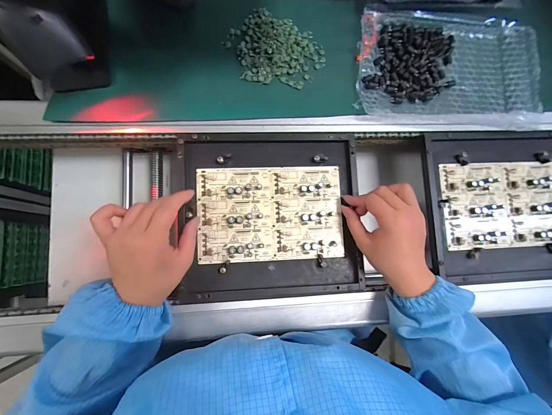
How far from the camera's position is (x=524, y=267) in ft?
1.396

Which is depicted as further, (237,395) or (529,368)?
(529,368)

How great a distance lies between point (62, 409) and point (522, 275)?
617mm

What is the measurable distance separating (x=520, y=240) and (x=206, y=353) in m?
0.494

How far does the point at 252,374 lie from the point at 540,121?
21.88 inches

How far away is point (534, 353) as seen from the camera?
57.4 centimetres

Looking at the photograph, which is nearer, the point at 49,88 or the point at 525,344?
the point at 49,88

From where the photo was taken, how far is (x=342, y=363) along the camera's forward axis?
0.805 ft

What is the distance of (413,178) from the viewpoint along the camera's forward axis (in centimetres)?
52.0

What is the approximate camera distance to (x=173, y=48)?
0.428 meters

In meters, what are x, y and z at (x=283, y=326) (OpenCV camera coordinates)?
(0.011, 0.163, 0.381)

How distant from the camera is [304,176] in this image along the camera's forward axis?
420 millimetres

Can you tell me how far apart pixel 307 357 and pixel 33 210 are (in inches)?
28.44

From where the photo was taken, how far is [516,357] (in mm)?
614

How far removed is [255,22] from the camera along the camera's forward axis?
0.431 metres

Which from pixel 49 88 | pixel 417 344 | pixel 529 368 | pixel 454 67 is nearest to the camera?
pixel 417 344

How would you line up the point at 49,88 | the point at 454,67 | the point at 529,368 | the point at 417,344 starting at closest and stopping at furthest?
the point at 417,344
the point at 49,88
the point at 454,67
the point at 529,368

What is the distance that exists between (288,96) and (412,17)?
0.242m

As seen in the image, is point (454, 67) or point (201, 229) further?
point (454, 67)

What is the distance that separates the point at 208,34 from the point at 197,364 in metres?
0.440

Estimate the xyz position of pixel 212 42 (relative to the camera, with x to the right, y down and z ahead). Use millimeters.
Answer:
(-95, -248, 431)

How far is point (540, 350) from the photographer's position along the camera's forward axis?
561mm

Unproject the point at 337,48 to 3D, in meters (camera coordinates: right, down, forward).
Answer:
(0.097, -0.249, 0.448)
